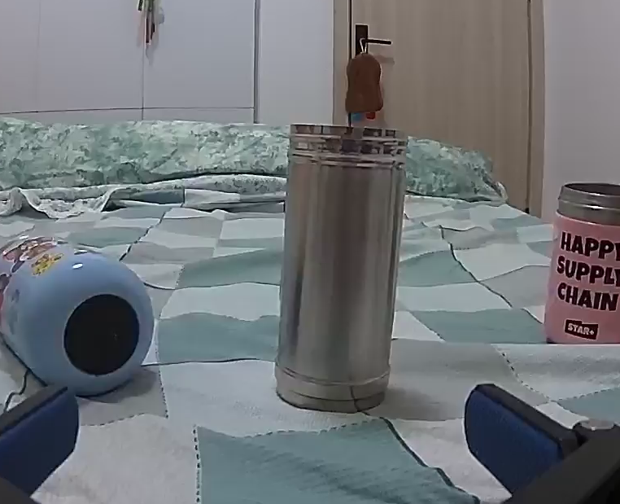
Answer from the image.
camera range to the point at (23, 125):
1252 mm
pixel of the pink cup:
(606, 265)
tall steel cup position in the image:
(338, 267)
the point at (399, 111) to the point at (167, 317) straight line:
2050 mm
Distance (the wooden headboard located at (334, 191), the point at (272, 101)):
not in view
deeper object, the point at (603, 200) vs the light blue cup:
the point at (603, 200)
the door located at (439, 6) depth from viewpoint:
2317 mm
